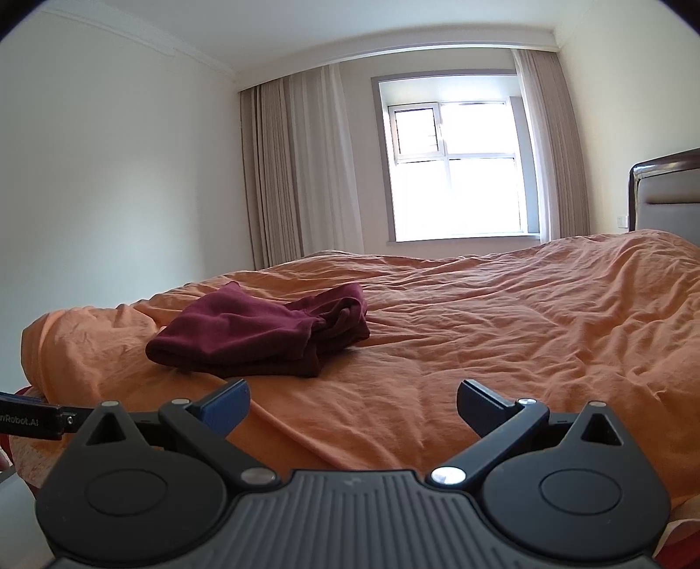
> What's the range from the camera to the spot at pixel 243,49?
2.23 m
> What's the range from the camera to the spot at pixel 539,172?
2.35 m
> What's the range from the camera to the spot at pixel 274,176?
2.94 m
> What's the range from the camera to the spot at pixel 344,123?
2.71 m
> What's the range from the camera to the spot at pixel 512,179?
2.87 m
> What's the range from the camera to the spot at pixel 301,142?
2.82 m
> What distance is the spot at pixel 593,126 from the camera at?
1.79 m
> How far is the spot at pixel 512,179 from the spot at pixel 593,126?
1.14 m
